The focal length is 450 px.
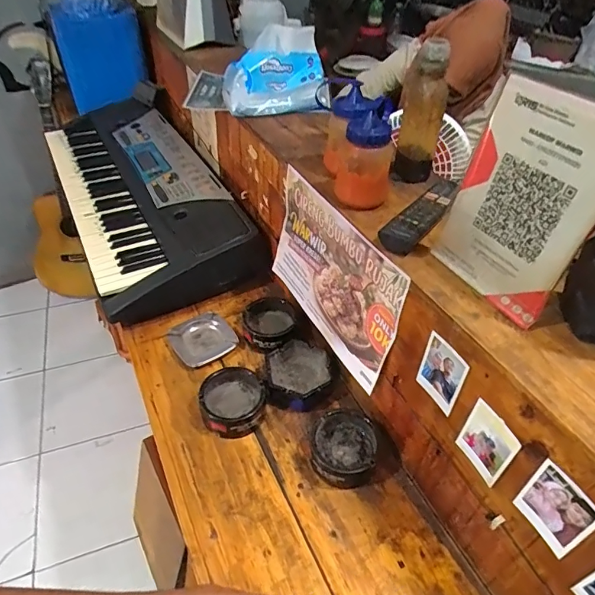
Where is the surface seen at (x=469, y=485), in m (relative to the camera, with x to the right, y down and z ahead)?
(0.207, 0.226, 0.538)

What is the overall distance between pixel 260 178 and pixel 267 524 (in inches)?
24.02

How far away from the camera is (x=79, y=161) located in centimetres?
122.9

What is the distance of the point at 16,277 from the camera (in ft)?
7.483

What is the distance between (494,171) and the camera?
469 mm

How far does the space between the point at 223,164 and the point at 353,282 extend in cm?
61.2

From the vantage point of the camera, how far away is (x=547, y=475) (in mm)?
416

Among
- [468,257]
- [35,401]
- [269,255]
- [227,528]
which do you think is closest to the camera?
[468,257]

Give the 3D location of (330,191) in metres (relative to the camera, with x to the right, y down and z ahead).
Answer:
(0.051, -0.162, 0.682)

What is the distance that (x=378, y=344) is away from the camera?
0.622 meters

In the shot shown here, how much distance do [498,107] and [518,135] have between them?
3.7 cm

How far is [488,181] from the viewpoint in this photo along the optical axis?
478 millimetres

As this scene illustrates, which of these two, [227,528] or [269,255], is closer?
[227,528]

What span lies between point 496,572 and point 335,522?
20.1 cm

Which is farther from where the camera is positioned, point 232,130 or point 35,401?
point 35,401

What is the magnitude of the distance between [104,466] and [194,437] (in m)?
1.152

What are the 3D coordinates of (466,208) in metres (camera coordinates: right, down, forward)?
(0.192, -0.101, 0.509)

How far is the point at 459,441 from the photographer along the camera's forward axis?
51.8cm

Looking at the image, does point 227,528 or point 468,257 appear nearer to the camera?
point 468,257

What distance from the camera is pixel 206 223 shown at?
1.009 m

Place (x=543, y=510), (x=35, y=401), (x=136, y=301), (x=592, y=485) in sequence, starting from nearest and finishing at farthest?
(x=592, y=485) < (x=543, y=510) < (x=136, y=301) < (x=35, y=401)

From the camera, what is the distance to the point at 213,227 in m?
1.011

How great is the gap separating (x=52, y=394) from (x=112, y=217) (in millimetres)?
1242
